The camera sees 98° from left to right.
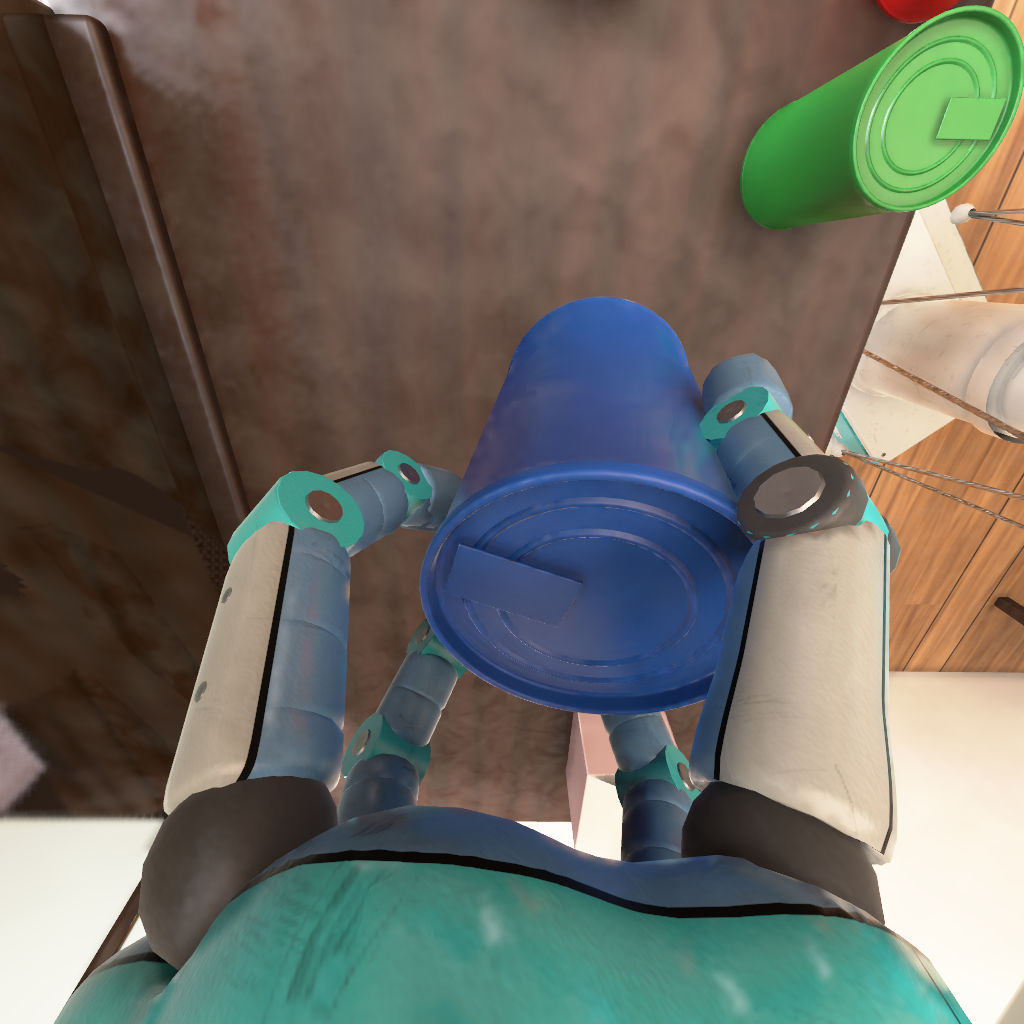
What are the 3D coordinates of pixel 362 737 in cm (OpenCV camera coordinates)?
(-3.5, 5.3, 10.4)

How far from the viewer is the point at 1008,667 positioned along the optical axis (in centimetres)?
155.2

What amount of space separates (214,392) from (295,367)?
0.231 feet

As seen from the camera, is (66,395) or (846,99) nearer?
(846,99)

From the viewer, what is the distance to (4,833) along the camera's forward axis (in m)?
0.23

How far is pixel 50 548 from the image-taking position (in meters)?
0.25

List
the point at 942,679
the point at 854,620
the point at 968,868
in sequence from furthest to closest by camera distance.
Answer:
the point at 942,679
the point at 968,868
the point at 854,620

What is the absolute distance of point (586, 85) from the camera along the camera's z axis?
10.55 inches

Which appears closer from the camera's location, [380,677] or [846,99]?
[846,99]

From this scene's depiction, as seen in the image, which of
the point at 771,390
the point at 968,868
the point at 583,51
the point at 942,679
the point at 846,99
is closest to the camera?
the point at 771,390

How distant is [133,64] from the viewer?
0.26 m

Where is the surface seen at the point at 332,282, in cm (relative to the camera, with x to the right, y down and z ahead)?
(-12.8, -16.3, 31.7)

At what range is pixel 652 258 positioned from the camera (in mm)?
311

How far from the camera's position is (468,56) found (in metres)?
0.26

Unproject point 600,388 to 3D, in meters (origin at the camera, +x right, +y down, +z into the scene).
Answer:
(0.018, -0.025, 0.090)

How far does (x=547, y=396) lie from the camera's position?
0.305 ft

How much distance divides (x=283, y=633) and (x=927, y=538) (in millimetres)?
1755

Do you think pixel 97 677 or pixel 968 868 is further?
pixel 968 868

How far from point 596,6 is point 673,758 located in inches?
14.72

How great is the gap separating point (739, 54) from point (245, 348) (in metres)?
0.37

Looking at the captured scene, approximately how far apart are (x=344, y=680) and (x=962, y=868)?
166.8 cm

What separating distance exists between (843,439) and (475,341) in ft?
3.25

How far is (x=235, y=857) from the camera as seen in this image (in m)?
0.04
